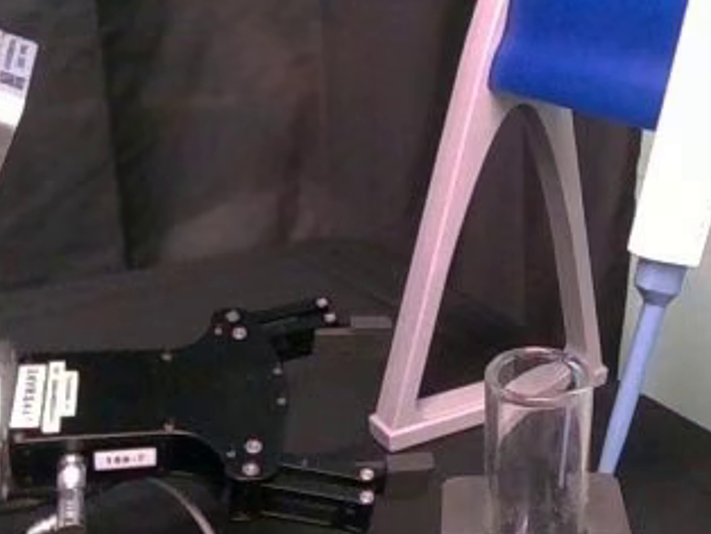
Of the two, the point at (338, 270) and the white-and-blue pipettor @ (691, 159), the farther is the point at (338, 270).
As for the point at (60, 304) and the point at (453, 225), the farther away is the point at (60, 304).
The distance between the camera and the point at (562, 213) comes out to 20.9 inches.
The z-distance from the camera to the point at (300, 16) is 30.7 inches.
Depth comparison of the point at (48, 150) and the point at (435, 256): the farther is the point at (48, 150).
